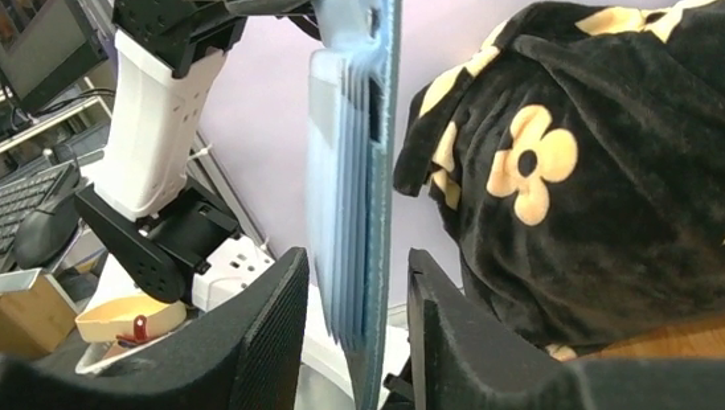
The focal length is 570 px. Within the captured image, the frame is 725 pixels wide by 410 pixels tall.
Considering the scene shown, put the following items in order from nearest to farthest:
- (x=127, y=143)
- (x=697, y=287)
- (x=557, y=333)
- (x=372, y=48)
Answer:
(x=372, y=48) → (x=127, y=143) → (x=697, y=287) → (x=557, y=333)

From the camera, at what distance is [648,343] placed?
1.873 ft

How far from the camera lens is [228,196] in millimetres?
782

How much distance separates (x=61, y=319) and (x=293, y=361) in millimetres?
4320

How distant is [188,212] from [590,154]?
1.190 ft

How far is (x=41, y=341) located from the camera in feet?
12.39

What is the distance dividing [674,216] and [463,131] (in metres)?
0.22

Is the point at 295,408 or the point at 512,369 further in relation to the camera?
the point at 295,408

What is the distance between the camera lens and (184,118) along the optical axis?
16.61 inches

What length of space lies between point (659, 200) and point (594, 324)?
15.5cm

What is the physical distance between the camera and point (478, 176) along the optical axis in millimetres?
587

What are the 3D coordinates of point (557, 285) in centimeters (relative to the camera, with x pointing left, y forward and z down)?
(-18.9, 54.6, 7.7)

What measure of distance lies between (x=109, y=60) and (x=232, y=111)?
182mm

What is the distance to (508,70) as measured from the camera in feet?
1.87

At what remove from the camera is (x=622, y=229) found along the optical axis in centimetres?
49.3

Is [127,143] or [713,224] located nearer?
[127,143]

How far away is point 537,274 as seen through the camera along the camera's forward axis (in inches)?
21.80

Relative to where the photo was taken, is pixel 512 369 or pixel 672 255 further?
pixel 672 255

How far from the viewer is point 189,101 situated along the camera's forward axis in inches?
16.15

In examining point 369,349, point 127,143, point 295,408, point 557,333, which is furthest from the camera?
point 295,408

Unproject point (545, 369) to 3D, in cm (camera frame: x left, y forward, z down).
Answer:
(-2.4, 7.4, 2.1)

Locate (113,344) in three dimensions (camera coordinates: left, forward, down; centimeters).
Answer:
(40.0, 93.1, 22.4)

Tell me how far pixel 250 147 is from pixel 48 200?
9.82 inches
